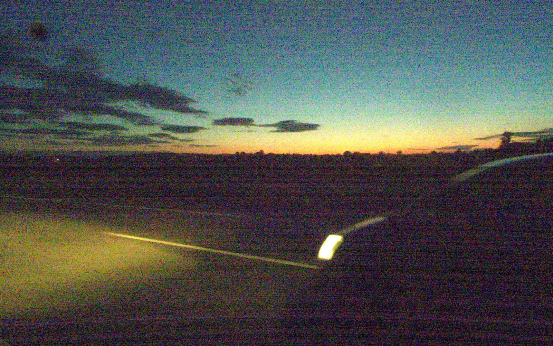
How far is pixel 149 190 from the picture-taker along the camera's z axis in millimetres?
21240

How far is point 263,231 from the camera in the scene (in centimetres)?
830

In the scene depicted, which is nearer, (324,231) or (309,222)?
(324,231)

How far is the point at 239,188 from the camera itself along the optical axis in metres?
16.6

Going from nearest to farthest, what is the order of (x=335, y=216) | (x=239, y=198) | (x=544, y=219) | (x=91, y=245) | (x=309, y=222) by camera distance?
(x=544, y=219)
(x=91, y=245)
(x=309, y=222)
(x=335, y=216)
(x=239, y=198)

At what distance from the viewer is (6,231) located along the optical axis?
8.82m

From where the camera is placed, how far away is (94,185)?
25192mm

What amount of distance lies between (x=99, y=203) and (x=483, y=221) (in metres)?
16.6

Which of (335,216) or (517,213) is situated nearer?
(517,213)

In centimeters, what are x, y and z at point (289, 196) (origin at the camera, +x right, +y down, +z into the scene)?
(59, 102, 1563)

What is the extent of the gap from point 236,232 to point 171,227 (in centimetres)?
204

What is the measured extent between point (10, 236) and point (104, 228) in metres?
1.86

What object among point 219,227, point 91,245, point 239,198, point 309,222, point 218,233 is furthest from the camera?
point 239,198

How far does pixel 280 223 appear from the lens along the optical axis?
31.0 feet

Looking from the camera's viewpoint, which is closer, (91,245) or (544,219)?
(544,219)

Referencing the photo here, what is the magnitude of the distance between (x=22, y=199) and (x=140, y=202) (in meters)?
7.32

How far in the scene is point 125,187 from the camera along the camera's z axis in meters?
22.7

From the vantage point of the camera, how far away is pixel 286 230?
8.45 meters

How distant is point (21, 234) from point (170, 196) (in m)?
10.6

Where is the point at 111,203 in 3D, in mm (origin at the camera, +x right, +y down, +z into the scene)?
(-7403, 1310, 15707)

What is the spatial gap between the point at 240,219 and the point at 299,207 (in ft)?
11.8

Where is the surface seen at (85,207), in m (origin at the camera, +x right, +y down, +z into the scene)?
(-7.79, 1.34, 14.35)

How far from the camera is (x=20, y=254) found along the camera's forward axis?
649cm
